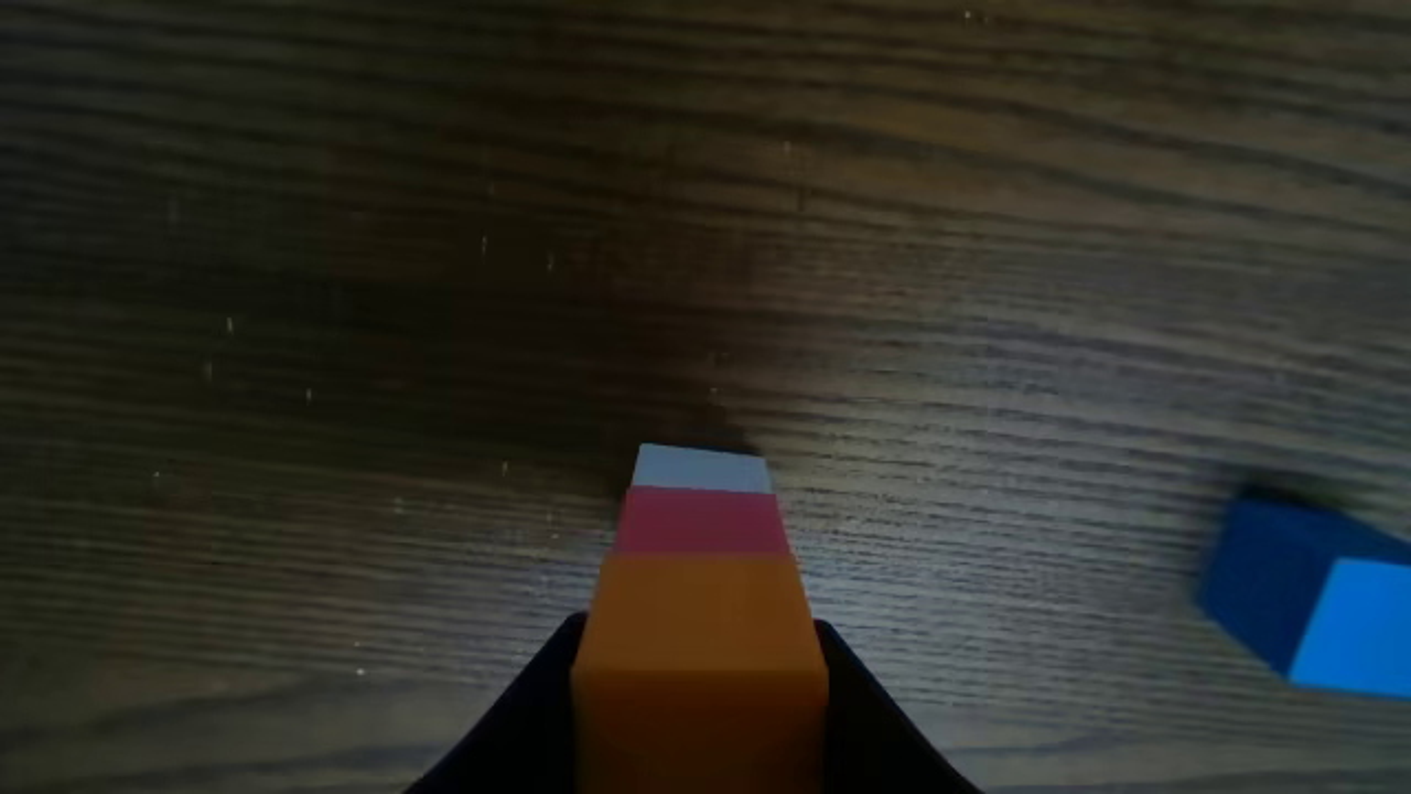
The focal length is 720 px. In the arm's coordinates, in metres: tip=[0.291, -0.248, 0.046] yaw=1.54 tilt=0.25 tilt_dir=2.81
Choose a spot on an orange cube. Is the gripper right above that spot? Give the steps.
Orange cube: at (699, 640)
Where the gripper would land: (691, 663)
Offset right in the picture ≈ 0.001 m
Offset up in the picture ≈ 0.014 m
Picture right, in the arm's axes = (cos(yaw), sin(yaw)) = (cos(1.54), sin(1.54)) = (0.031, 1.000)
Picture up, in the arm's axes = (-sin(yaw), cos(yaw)) = (-1.000, 0.031)
Move = offset right × picture right + offset up × picture up = 0.001 × (0.031, 1.000) + 0.014 × (-1.000, 0.031) = (-0.014, 0.001) m
New position = tip + move = (0.291, -0.248) + (-0.014, 0.001) = (0.277, -0.247) m
Distance to move = √((-0.014)² + 0.001²) = 0.014 m
Lined up (within 0.02 m)? 0.014 < 0.02, so yes
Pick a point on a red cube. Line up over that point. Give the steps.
Red cube: at (704, 523)
Where the gripper would land: (691, 663)
Offset right in the picture ≈ 0.003 m
Offset up in the picture ≈ 0.014 m
Picture right, in the arm's axes = (cos(yaw), sin(yaw)) = (cos(1.54), sin(1.54)) = (0.031, 1.000)
Picture up, in the arm's axes = (-sin(yaw), cos(yaw)) = (-1.000, 0.031)
Move = offset right × picture right + offset up × picture up = 0.003 × (0.031, 1.000) + 0.014 × (-1.000, 0.031) = (-0.014, 0.003) m
New position = tip + move = (0.291, -0.248) + (-0.014, 0.003) = (0.277, -0.245) m
Distance to move = √((-0.014)² + 0.003²) = 0.014 m
Already lined up (within 0.02 m)? 0.014 < 0.02, so yes
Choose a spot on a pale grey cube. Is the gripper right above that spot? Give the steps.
Pale grey cube: at (706, 468)
Where the gripper would land: (691, 663)
Offset right in the picture ≈ 0.004 m
Offset up in the picture ≈ 0.012 m
Picture right, in the arm's axes = (cos(yaw), sin(yaw)) = (cos(1.54), sin(1.54)) = (0.031, 1.000)
Picture up, in the arm's axes = (-sin(yaw), cos(yaw)) = (-1.000, 0.031)
Move = offset right × picture right + offset up × picture up = 0.004 × (0.031, 1.000) + 0.012 × (-1.000, 0.031) = (-0.012, 0.004) m
New position = tip + move = (0.291, -0.248) + (-0.012, 0.004) = (0.279, -0.244) m
Distance to move = √((-0.012)² + 0.004²) = 0.013 m
Lined up (within 0.02 m)? 0.013 < 0.02, so yes
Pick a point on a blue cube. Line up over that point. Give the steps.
Blue cube: at (1312, 618)
Where the gripper would land: (691, 663)
Offset right in the picture ≈ 0.113 m
Offset up in the picture ≈ -0.013 m (measured parallel to the ground, though from here the point appears above the landing spot)
Picture right, in the arm's axes = (cos(yaw), sin(yaw)) = (cos(1.54), sin(1.54)) = (0.031, 1.000)
Picture up, in the arm's axes = (-sin(yaw), cos(yaw)) = (-1.000, 0.031)
Move = offset right × picture right + offset up × picture up = 0.113 × (0.031, 1.000) + (-0.013) × (-1.000, 0.031) = (0.017, 0.113) m
New position = tip + move = (0.291, -0.248) + (0.017, 0.113) = (0.308, -0.135) m
Distance to move = √(0.017² + 0.113²) = 0.114 m
Already lined up (within 0.02 m)? 0.114 ≥ 0.02, so no
